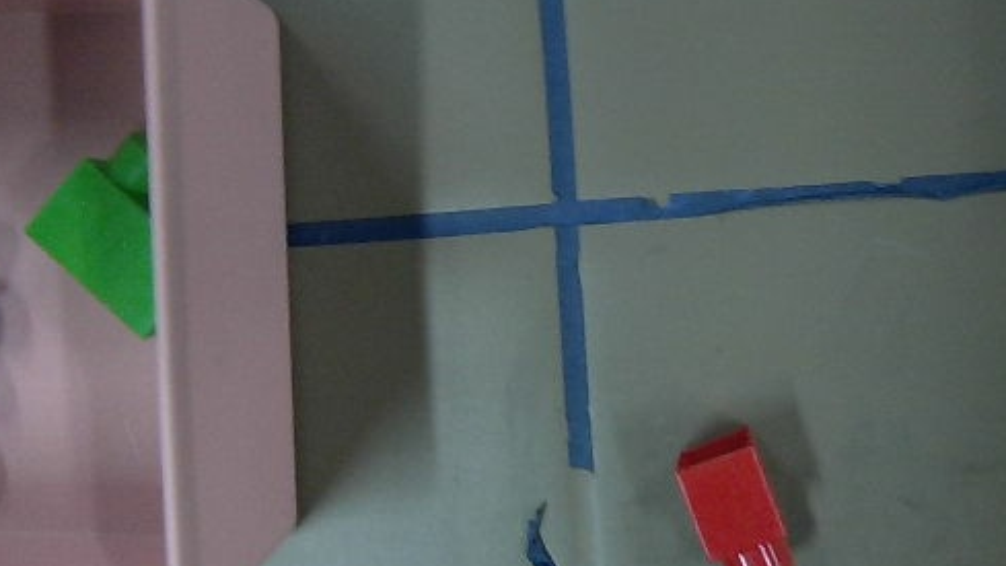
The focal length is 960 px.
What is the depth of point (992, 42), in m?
0.359
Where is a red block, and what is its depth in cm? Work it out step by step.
Position in the image: (723, 478)
Edges: (698, 530), (773, 503)
Size in pixels = sqrt((773 - 698)**2 + (530 - 503)**2) = 80 px
Real size ~ 3.0 cm
Depth = focal length * real size / size in pixels = 960 * 3.0 / 80 = 36.0 cm
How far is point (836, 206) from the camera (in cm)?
36.9
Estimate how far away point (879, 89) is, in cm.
36.4
